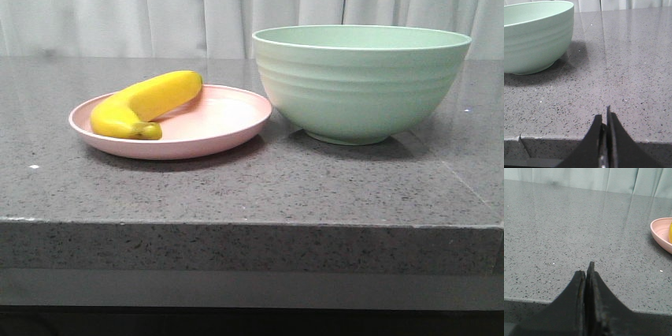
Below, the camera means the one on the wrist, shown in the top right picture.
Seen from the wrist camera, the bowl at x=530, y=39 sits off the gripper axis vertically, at 0.041m up.
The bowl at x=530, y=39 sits 0.229m from the camera.
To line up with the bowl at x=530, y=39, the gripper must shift left.
